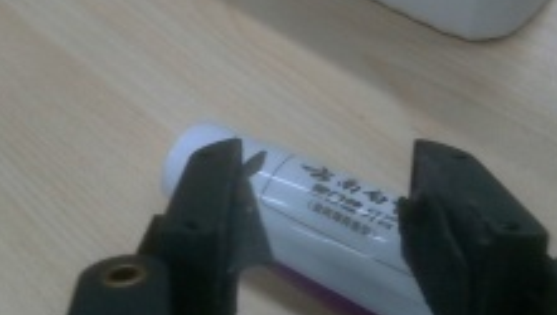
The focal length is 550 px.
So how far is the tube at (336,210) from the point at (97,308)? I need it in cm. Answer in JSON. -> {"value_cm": 8.3}
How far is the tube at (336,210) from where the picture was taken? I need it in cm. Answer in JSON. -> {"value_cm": 13.8}
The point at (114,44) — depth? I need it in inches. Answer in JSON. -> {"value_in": 8.6}
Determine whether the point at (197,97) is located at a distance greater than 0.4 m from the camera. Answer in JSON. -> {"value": false}
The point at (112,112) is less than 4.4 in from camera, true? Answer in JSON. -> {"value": false}
